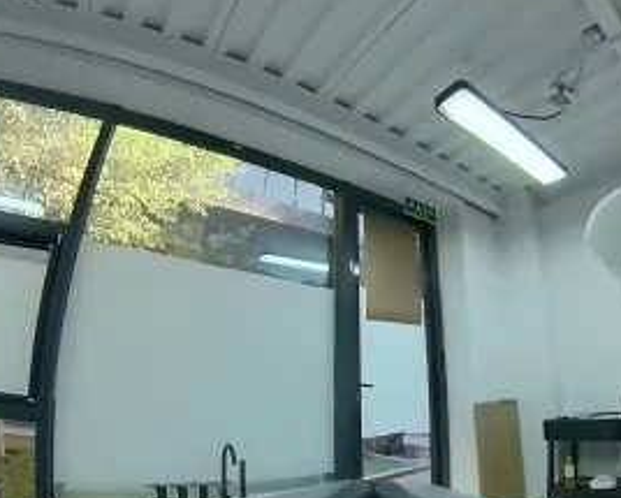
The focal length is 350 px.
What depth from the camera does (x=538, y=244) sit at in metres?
3.786

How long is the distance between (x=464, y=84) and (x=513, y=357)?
9.854 feet

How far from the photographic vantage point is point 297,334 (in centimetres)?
275.4

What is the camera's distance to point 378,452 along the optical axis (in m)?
2.679

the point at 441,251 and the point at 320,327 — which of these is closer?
the point at 320,327

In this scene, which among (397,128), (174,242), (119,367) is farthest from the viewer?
(397,128)

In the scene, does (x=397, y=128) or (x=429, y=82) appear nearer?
(x=429, y=82)

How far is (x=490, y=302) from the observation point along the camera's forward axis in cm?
354.6

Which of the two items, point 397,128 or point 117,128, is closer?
point 117,128

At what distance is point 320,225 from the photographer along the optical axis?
325.4 centimetres

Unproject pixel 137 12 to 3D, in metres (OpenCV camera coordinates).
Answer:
(-1.202, -1.596, 2.151)

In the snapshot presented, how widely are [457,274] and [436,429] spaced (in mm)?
1679

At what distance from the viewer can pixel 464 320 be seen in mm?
3305

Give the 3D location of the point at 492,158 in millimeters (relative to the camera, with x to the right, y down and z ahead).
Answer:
(1946, -1049, 3500)

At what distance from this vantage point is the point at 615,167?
311.3 centimetres

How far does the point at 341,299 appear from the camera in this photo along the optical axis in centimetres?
304.2

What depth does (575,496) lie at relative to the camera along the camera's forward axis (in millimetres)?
2002

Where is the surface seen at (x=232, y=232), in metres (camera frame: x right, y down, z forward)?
(-0.608, -0.132, 2.798)

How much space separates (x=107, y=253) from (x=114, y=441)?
119.3 cm

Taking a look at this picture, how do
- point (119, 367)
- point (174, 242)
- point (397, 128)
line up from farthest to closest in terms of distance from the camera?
point (397, 128) → point (174, 242) → point (119, 367)

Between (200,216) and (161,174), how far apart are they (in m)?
0.434

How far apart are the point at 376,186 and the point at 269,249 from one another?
1378mm

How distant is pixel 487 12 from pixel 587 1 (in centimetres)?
65.2
